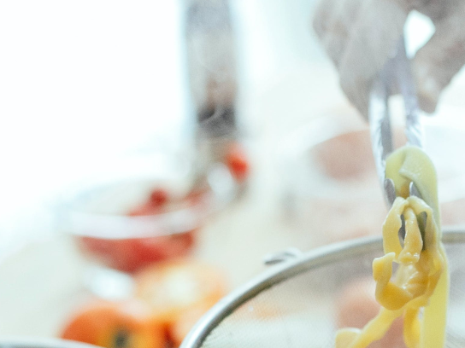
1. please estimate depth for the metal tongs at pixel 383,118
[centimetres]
77.8 centimetres
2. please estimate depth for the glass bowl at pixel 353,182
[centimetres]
115.7 centimetres
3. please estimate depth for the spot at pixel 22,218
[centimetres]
135.5 centimetres
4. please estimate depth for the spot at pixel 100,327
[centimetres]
105.3 centimetres
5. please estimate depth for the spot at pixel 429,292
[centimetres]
77.4 centimetres
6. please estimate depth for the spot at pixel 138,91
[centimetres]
149.1 centimetres
